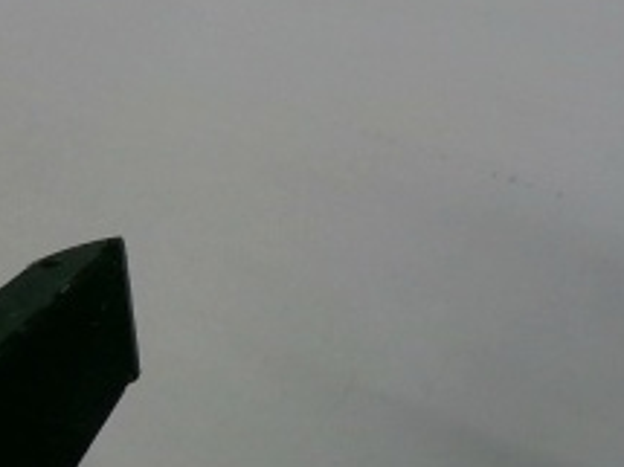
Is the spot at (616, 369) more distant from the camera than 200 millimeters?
No.
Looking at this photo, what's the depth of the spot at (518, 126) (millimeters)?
About 201 millimeters from the camera.
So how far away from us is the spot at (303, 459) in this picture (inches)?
About 5.5 inches from the camera.
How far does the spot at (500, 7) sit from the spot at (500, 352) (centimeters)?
Estimated: 16.0 centimeters.
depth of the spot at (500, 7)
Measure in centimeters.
It's roughly 24.9 centimeters from the lens.
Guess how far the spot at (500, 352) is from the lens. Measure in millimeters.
It's roughly 150 millimeters from the lens.
